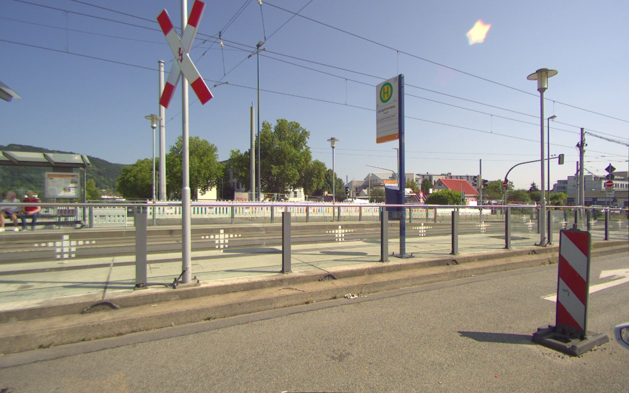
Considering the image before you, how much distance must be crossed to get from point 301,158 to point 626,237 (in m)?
55.9

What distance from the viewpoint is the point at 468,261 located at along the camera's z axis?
6672 mm

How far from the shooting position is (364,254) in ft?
21.4

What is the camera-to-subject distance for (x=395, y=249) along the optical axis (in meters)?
6.97

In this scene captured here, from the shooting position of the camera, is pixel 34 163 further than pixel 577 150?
No

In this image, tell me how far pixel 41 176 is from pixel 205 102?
11.3m

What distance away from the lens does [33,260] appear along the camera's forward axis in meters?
6.48

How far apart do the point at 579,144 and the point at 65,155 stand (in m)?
56.5

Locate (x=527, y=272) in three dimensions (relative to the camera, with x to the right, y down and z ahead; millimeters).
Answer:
(4354, 1465, 6650)

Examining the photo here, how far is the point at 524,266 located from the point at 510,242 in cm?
178

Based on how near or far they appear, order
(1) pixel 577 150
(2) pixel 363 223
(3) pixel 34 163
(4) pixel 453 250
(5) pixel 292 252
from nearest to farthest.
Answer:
(5) pixel 292 252, (4) pixel 453 250, (3) pixel 34 163, (2) pixel 363 223, (1) pixel 577 150

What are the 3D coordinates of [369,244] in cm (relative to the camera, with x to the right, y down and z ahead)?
(126, 104, 768)

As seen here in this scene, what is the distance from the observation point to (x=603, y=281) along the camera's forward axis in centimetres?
604

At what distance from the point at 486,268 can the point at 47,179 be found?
14.5 metres

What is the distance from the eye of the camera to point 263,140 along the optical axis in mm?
66601

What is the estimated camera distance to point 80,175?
478 inches

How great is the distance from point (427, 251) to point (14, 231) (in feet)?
38.4

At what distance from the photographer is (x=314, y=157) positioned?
70845mm

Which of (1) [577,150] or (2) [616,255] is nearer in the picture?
(2) [616,255]

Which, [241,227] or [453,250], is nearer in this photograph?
[453,250]

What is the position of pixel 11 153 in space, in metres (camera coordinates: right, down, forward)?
(-10.19, -1.47, 10.77)

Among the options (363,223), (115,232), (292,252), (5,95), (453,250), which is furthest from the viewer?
(363,223)

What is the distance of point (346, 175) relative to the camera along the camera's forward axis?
33.3 meters
